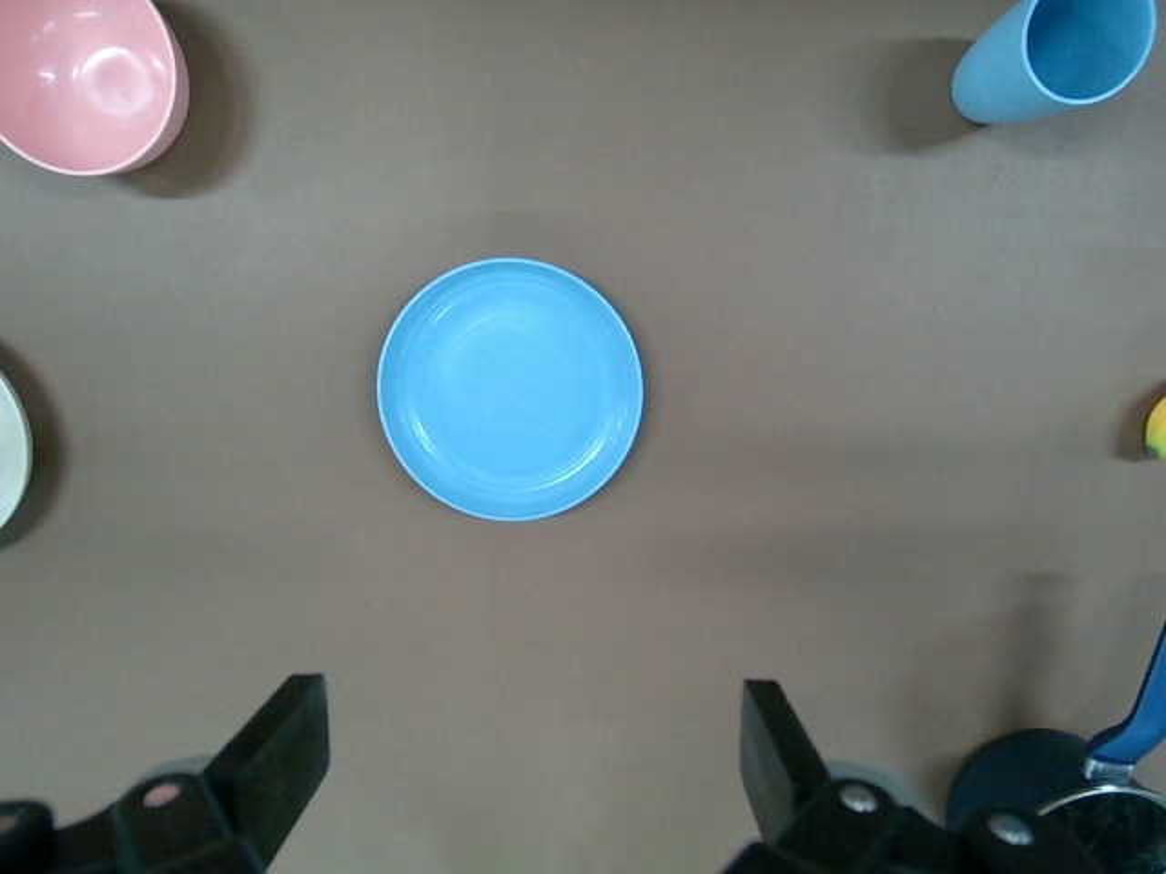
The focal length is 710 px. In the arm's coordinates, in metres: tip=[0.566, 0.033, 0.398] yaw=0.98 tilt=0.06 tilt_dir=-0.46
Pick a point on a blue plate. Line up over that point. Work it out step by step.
Blue plate: pixel (511, 390)
Going straight down, the gripper lands at: (564, 428)
Offset right in the picture ≈ -0.041 m
Offset up in the picture ≈ 0.030 m
Picture right, in the arm's axes = (cos(yaw), sin(yaw)) = (cos(0.98), sin(0.98)) = (0.557, 0.830)
Picture up, in the arm's axes = (-sin(yaw), cos(yaw)) = (-0.830, 0.557)
Move = offset right × picture right + offset up × picture up = -0.041 × (0.557, 0.830) + 0.030 × (-0.830, 0.557) = (-0.048, -0.017) m
New position = tip + move = (0.566, 0.033) + (-0.048, -0.017) = (0.518, 0.016) m
Length of the move = √((-0.048)² + (-0.017)²) = 0.051 m
Lined up before the move (within 0.02 m)? 0.051 ≥ 0.02, so no
